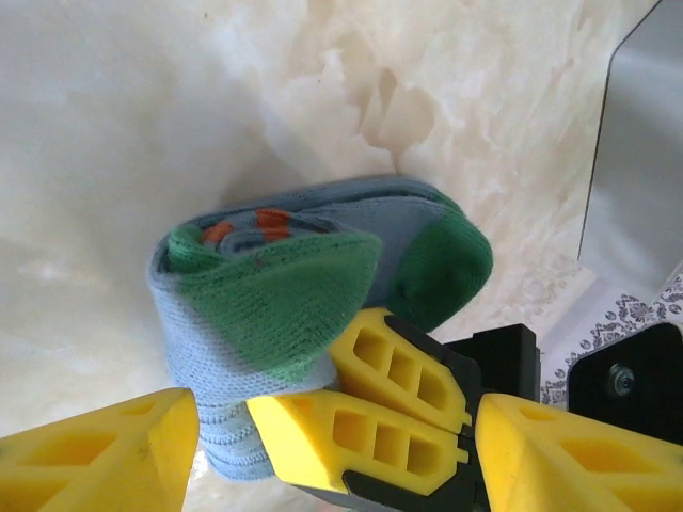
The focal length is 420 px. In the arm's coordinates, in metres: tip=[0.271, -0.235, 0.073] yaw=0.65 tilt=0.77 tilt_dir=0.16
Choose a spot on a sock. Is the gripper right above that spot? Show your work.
Sock: pixel (257, 293)
Going straight down, the gripper lands at: (292, 360)
Offset right in the image ≈ -0.001 m
Offset up in the image ≈ 0.020 m
Image right, in the arm's axes = (cos(yaw), sin(yaw)) = (cos(0.65), sin(0.65)) = (0.796, 0.605)
Image up, in the arm's axes = (-sin(yaw), cos(yaw)) = (-0.605, 0.796)
Move = offset right * image right + offset up * image up = -0.001 * (0.796, 0.605) + 0.020 * (-0.605, 0.796) = (-0.013, 0.015) m
Goal = tip + move = (0.271, -0.235) + (-0.013, 0.015) = (0.258, -0.220) m
Length of the move = sqrt((-0.013)^2 + 0.015^2) = 0.01985 m
Lined up (within 0.02 m)? 0.01985 < 0.02, so yes
